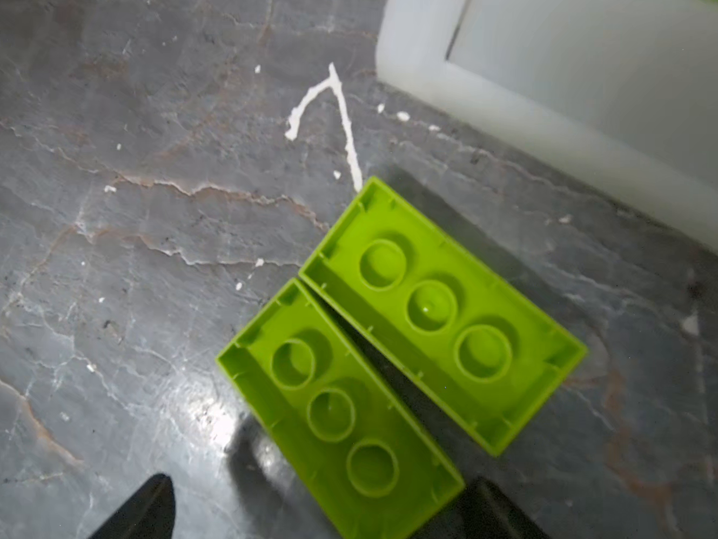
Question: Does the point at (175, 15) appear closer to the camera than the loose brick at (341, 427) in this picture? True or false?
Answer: false

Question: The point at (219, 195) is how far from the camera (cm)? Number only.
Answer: 11.7

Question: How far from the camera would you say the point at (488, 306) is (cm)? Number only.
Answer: 9.4

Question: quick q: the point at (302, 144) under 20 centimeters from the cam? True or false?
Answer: true

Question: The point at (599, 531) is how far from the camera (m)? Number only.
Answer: 0.095

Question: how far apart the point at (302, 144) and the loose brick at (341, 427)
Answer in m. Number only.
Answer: 0.080

